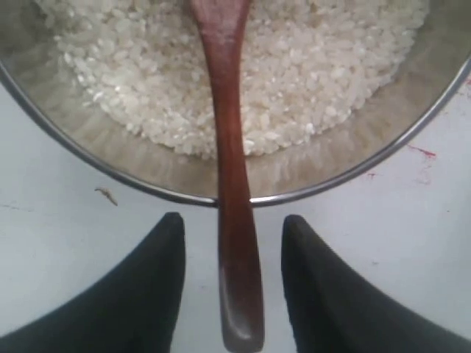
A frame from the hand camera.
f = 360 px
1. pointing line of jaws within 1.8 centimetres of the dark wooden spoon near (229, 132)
nope
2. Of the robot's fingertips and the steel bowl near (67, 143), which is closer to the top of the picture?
the steel bowl near (67, 143)
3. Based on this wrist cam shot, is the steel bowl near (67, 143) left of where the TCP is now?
yep
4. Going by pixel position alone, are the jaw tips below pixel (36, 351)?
nope
